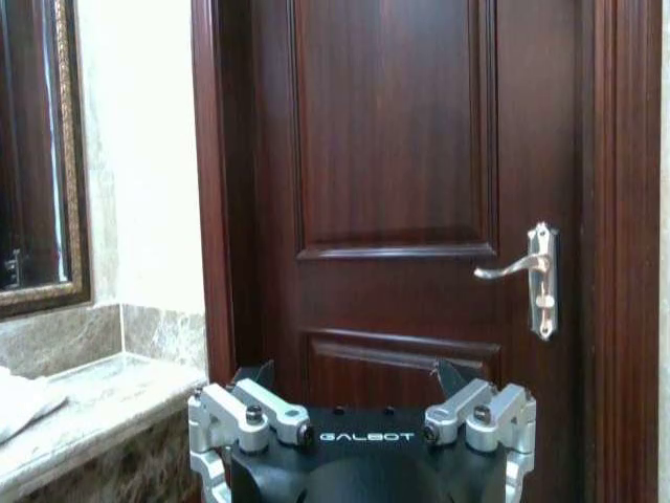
Query: Need the farther of the surface at (384,327) and the surface at (249,402) from the camera.
(A) the surface at (384,327)
(B) the surface at (249,402)
Result: (A) the surface at (384,327)
Query: Which is the far one, the surface at (94,435) or the surface at (297,446)?
(A) the surface at (297,446)
(B) the surface at (94,435)
Result: (B) the surface at (94,435)
Query: I'd like the distance from the camera to the surface at (171,440).
(A) 36.2 cm
(B) 77.8 cm
Result: (B) 77.8 cm
Query: Straight-line distance, the surface at (171,440) to the surface at (297,446)?
(A) 115.7 cm
(B) 54.2 cm
(C) 79.2 cm
Result: (C) 79.2 cm
Query: Along the viewing direction, how far away is the surface at (265,64)?
(A) 84.9 cm
(B) 47.3 cm
(C) 273.1 cm
(D) 152.3 cm
Result: (A) 84.9 cm
Query: Camera-to-surface at (504,334) range?
(A) 62.6 cm
(B) 30.7 cm
Result: (A) 62.6 cm
